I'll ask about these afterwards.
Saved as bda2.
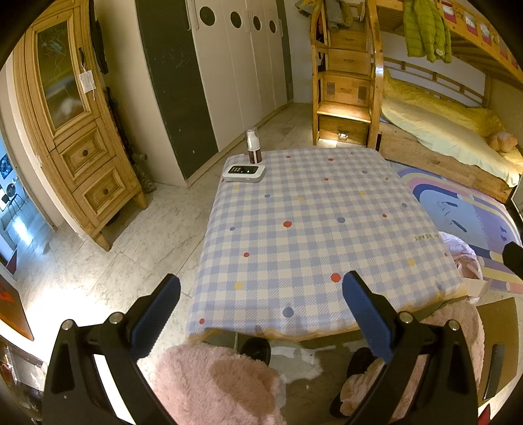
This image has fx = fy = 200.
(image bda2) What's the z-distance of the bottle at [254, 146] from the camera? 18.8 inches
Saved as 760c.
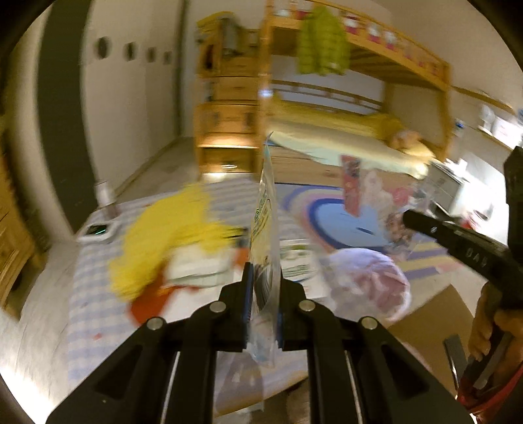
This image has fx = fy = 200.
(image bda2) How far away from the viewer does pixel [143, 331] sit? 2.6 inches
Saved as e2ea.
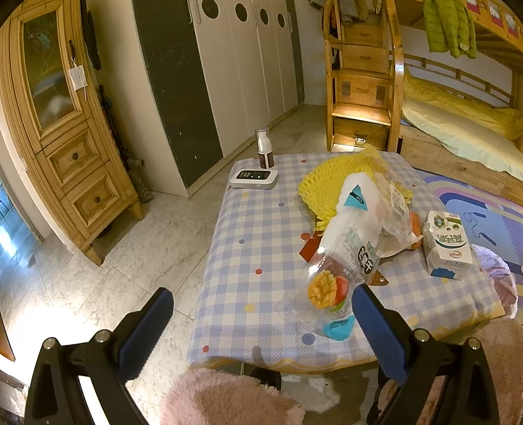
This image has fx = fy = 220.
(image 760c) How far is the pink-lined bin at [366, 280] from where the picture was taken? 22.8 inches
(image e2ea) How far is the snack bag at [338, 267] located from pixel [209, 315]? 6.6 inches
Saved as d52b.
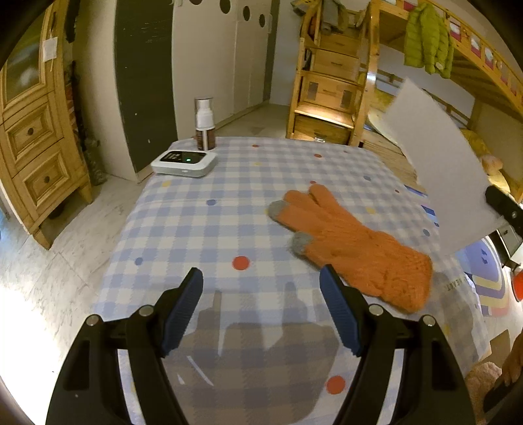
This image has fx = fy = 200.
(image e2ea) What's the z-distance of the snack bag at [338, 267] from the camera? 7.9 inches
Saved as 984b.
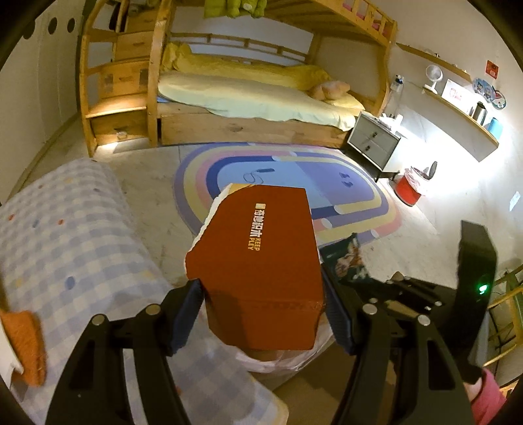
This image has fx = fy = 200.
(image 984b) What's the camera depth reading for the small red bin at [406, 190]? 51.1 inches
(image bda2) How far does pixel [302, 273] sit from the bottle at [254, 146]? 13.2 inches
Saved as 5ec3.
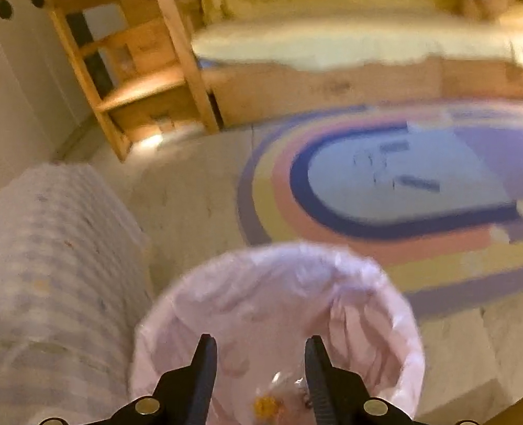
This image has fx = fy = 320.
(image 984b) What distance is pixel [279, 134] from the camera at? 52.5 inches
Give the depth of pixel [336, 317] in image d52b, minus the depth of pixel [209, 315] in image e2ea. -6.6 inches
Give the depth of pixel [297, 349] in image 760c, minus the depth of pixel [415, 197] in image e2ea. -11.8 inches
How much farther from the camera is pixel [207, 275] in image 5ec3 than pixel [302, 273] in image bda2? 3.1 inches
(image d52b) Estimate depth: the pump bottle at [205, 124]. 11.4 inches
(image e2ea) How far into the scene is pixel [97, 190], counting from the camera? 33.4 inches
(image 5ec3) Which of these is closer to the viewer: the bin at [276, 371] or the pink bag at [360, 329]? The pink bag
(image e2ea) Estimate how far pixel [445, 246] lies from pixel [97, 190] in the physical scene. 48.5 inches
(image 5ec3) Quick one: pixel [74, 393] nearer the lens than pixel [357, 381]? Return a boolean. False
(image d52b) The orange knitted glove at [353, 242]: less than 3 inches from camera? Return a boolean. False
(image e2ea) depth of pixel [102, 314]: 27.4 inches
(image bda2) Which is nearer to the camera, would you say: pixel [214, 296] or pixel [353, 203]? Pixel [214, 296]
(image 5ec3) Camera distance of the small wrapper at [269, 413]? 15.9 inches
